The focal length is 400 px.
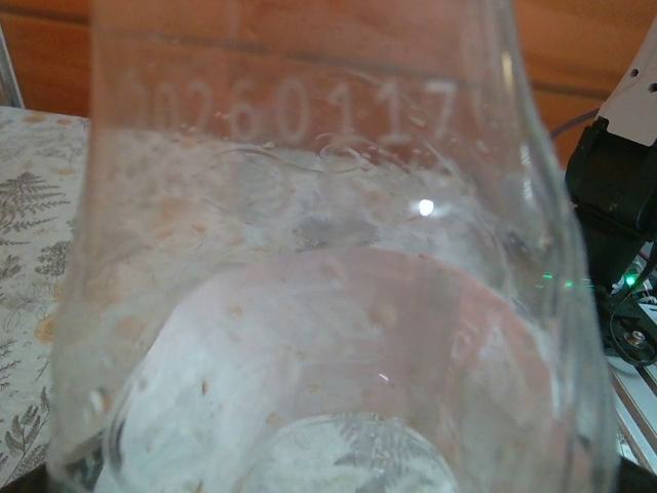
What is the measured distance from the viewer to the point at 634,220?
0.997 ft

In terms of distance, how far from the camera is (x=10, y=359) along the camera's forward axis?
244mm

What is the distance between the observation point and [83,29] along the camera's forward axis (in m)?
0.574

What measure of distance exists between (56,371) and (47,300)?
71 mm

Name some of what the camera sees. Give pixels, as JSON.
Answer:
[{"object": "red-label bottle", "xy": [309, 309]}]

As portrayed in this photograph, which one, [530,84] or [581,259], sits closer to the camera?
[581,259]

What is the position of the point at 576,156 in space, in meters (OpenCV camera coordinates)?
(0.206, -0.074, 0.332)

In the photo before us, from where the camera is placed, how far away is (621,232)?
1.073 ft

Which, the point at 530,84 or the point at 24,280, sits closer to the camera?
the point at 24,280

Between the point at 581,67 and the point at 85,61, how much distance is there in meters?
0.734

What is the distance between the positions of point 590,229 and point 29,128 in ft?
2.187

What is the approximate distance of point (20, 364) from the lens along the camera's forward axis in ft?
0.797

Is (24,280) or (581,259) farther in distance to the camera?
(581,259)

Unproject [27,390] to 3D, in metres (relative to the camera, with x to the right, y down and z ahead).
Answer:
(-0.175, 0.084, 0.229)

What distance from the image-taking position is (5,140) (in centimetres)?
49.0

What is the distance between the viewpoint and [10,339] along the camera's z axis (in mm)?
256

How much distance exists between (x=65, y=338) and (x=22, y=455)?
7.5cm

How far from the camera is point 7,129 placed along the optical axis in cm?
51.6
